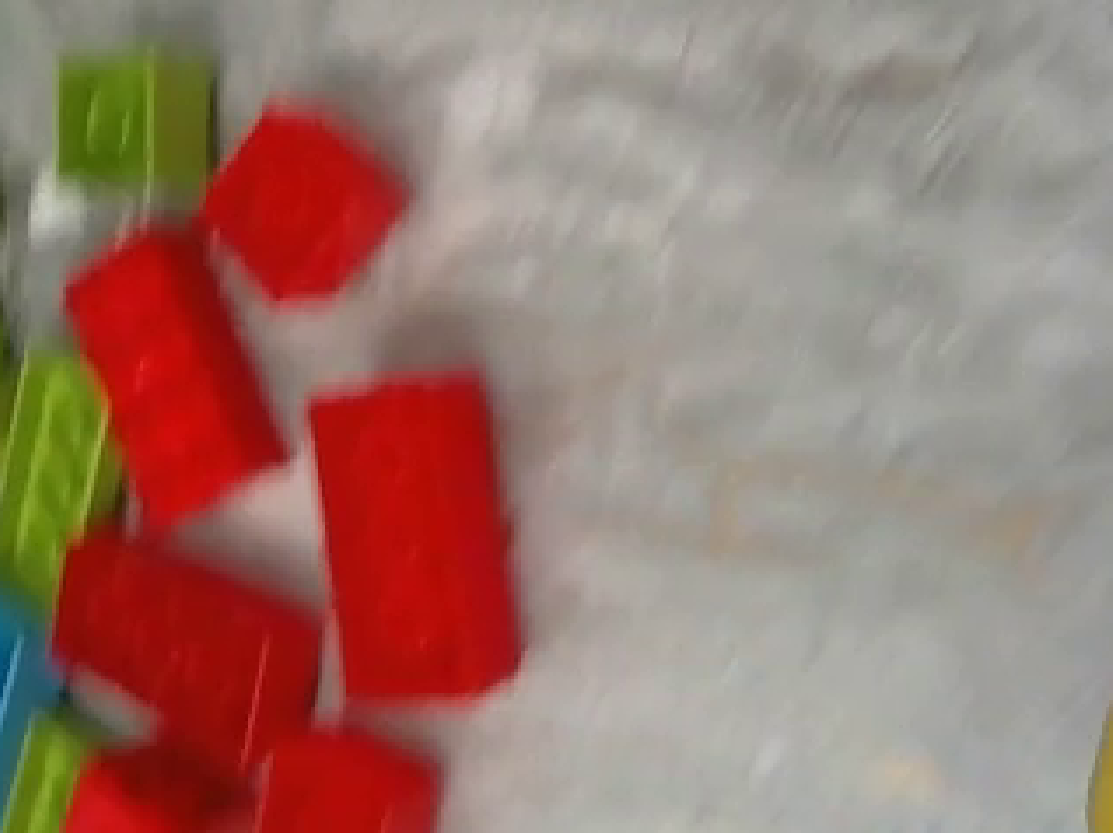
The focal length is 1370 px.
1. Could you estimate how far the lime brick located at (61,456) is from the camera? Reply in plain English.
The lime brick located at (61,456) appears at a camera distance of 34.1 centimetres.
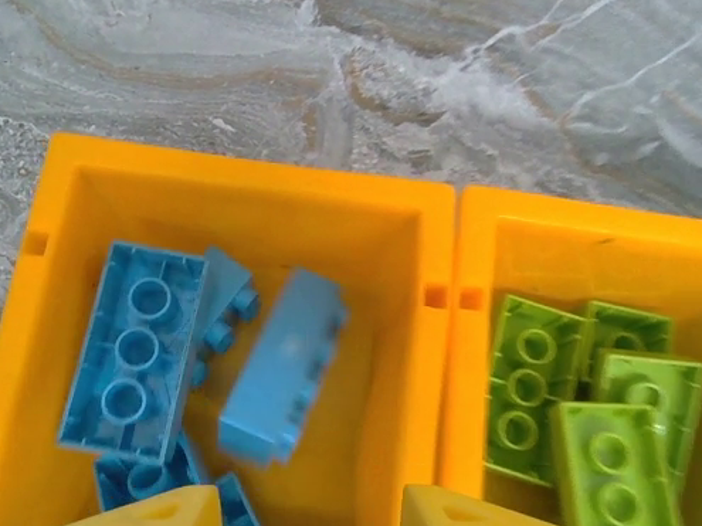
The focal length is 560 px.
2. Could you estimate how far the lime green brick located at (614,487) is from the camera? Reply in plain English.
The lime green brick located at (614,487) appears at a camera distance of 17.2 centimetres.
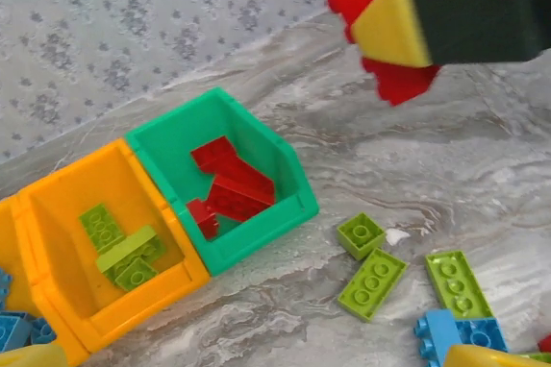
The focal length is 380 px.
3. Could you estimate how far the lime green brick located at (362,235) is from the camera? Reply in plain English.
The lime green brick located at (362,235) appears at a camera distance of 34.3 centimetres.
